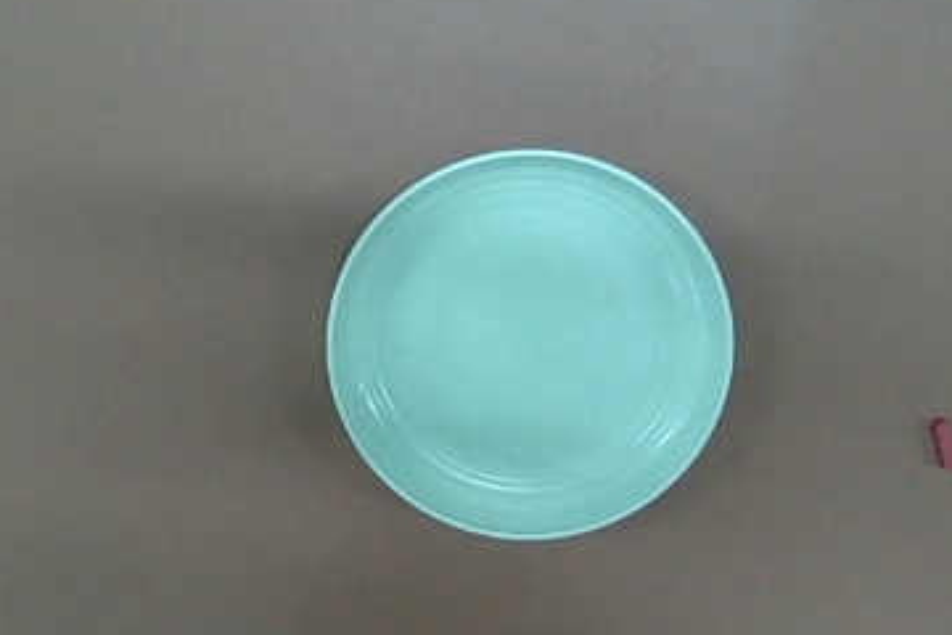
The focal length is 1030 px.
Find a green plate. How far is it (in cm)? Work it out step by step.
Location: (532, 334)
Edge pixels: (329, 345), (731, 345)
Span in pixels = 731 − 329 = 402 px
Real span ≈ 19.6 cm
Distance = focal length × real span / span in pixels = 1030 × 19.6 / 402 = 50.2 cm
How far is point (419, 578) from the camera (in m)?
0.563
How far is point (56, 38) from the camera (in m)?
0.496
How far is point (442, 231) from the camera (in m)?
0.503
